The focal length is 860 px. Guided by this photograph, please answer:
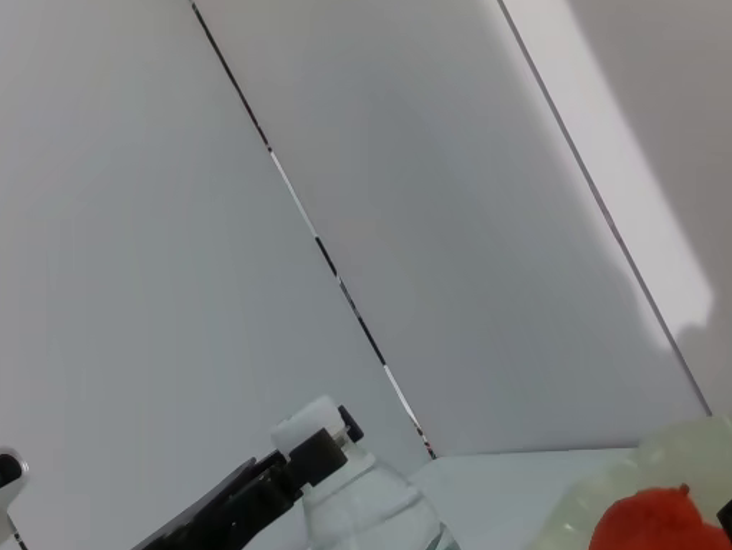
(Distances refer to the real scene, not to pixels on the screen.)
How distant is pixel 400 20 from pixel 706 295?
326mm

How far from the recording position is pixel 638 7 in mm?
537

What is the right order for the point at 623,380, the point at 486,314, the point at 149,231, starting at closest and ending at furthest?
the point at 623,380 < the point at 486,314 < the point at 149,231

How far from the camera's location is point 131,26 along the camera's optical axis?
0.929 metres

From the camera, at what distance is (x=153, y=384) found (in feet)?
2.903

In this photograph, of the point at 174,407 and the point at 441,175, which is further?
the point at 174,407

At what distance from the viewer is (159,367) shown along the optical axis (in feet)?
2.917

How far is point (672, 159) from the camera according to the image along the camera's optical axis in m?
0.564

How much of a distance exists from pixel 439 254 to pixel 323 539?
0.450 meters

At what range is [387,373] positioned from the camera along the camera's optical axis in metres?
0.984

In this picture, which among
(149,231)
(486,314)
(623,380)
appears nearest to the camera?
(623,380)

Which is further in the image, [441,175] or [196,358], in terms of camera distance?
[196,358]

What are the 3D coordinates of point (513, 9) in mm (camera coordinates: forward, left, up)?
(614, -104, 187)

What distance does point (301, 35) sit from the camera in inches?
32.66

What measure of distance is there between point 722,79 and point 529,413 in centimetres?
39.0

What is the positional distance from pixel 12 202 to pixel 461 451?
0.522 meters

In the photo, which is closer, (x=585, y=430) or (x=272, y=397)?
(x=585, y=430)

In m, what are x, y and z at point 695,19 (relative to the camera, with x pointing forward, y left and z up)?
(0.509, -0.193, 0.150)

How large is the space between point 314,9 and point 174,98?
21.7cm

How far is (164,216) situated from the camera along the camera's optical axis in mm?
914

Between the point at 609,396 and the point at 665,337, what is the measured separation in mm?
95

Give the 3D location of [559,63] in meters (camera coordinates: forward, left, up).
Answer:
(0.603, -0.134, 0.147)

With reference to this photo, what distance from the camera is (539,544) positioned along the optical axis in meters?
0.491
